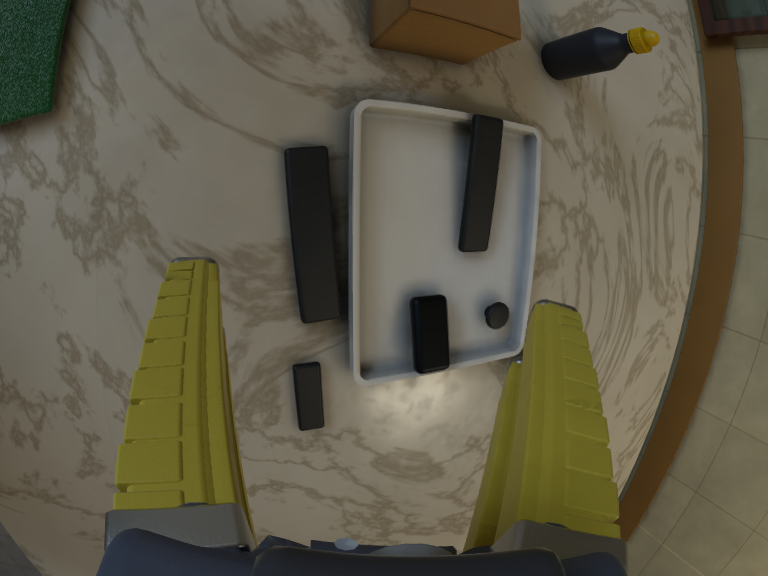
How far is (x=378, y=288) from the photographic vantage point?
0.40 metres

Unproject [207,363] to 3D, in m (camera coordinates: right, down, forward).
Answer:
(-0.043, 0.019, 0.082)

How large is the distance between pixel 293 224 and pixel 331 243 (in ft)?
0.14

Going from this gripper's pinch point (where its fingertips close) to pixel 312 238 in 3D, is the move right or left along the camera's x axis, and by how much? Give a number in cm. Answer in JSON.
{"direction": "left", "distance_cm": 6.6}

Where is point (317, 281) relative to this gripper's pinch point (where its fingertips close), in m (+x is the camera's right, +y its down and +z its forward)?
(-0.063, -0.021, 0.221)

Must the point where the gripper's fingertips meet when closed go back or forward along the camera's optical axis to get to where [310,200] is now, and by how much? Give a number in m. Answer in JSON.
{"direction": "forward", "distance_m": 0.198}

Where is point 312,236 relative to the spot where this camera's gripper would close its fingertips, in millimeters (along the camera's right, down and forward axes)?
(-66, -65, 208)

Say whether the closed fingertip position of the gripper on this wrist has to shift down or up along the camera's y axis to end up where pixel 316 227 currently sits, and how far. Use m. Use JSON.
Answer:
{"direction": "up", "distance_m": 0.074}

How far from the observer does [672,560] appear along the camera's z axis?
79.0 centimetres

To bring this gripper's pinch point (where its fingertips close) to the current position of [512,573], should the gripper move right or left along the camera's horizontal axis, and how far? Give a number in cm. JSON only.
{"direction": "right", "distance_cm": 1.6}

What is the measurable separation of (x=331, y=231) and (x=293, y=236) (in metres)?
0.04

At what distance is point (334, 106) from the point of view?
0.34 meters

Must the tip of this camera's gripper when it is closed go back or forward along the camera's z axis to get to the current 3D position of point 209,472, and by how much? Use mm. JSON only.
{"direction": "back", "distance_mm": 90}

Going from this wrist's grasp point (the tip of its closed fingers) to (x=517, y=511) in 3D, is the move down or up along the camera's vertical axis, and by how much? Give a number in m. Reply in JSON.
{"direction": "down", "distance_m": 0.028}

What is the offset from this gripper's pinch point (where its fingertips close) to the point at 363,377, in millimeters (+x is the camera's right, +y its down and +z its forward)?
(-19, 86, 258)

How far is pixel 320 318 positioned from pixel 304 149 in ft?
0.56

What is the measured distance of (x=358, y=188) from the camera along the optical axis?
344 mm

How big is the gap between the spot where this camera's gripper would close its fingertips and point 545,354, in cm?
6.8

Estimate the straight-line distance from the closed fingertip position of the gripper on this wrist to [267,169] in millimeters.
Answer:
254

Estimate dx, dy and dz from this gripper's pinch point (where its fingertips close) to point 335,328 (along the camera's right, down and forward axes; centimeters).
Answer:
(-5.0, 3.0, 25.6)
